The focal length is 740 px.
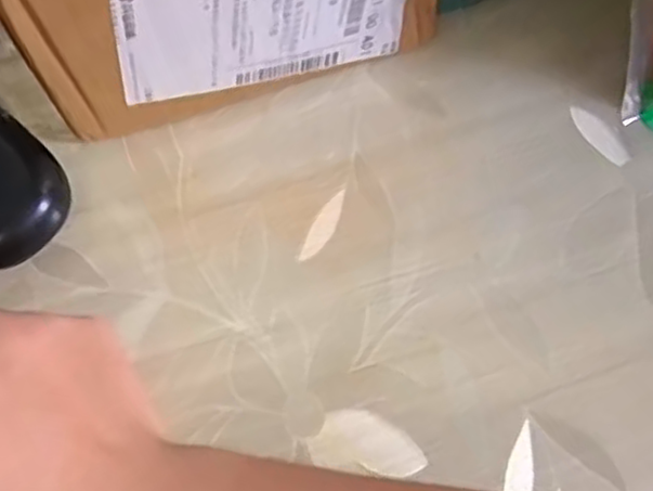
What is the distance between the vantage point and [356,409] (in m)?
0.29

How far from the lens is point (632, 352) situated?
297 millimetres

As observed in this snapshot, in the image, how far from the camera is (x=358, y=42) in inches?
13.14

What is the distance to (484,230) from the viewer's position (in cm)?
31.7

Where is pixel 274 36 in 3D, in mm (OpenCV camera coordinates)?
(-22, -89, 306)

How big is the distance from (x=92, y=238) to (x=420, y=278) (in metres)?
0.14

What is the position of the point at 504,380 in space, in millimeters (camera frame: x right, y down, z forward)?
(68, 50, 296)

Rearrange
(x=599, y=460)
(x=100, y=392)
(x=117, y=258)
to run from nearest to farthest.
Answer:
(x=100, y=392) < (x=599, y=460) < (x=117, y=258)

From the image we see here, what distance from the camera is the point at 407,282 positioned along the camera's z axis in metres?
0.31

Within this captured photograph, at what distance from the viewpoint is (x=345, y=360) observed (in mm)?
301

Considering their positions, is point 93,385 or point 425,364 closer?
point 93,385

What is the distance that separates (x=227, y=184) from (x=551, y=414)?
0.529 ft

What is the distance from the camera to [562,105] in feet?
1.10

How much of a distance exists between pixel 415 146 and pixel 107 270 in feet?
0.47

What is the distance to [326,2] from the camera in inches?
11.77

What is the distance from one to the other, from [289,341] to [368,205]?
0.220 feet

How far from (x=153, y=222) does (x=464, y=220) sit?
13.4 centimetres

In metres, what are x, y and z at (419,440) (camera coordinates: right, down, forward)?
(0.035, 0.070, 0.290)

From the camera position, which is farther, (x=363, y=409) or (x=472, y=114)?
(x=472, y=114)

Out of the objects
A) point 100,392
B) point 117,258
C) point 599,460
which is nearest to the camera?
point 100,392

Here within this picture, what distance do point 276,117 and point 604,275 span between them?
15.9 centimetres

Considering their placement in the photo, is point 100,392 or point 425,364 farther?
point 425,364

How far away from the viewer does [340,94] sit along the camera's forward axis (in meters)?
0.35
